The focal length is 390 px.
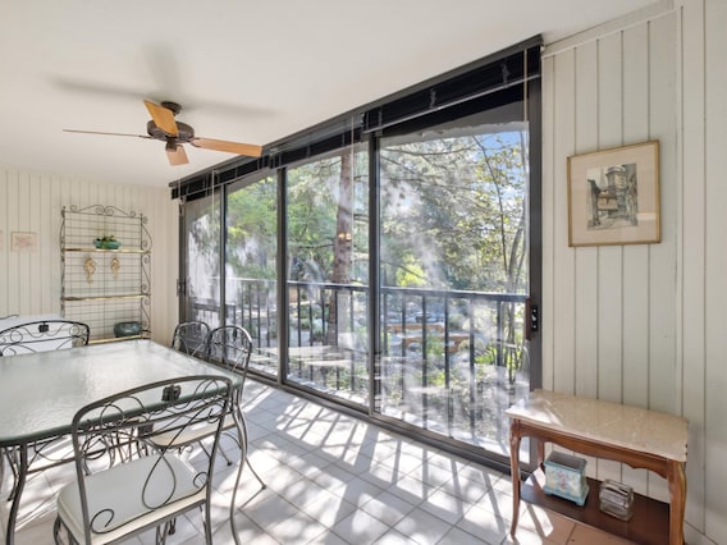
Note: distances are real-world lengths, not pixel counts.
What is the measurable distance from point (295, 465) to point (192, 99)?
263 cm

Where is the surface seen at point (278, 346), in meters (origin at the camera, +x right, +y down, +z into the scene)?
(-0.89, 0.77, 4.05)

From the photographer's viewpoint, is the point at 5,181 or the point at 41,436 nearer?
the point at 41,436

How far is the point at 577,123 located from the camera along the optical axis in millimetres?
2060

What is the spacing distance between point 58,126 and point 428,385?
3730 millimetres

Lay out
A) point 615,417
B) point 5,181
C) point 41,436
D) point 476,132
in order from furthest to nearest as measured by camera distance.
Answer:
point 5,181 > point 476,132 > point 615,417 > point 41,436

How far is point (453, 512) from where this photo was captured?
6.60 feet

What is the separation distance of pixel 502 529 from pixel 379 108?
2.72 metres

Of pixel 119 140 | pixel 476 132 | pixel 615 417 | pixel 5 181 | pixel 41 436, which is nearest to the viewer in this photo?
pixel 41 436

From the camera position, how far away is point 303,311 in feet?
12.9

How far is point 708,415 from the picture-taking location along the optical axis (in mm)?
1660

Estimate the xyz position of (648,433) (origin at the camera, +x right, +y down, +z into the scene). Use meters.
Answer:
(1.15, 0.65, 1.57)

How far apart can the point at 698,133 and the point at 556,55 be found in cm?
83

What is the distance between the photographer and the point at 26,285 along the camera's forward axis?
4740 mm

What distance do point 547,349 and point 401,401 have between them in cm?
126

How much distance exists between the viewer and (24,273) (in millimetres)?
4728

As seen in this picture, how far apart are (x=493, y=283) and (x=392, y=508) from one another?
142 cm

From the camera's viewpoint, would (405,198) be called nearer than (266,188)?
Yes

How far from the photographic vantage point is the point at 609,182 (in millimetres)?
1943

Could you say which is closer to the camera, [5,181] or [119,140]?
[119,140]

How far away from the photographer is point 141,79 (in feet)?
8.10

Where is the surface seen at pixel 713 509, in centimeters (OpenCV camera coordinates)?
(146, 99, 164)

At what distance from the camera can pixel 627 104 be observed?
6.27ft
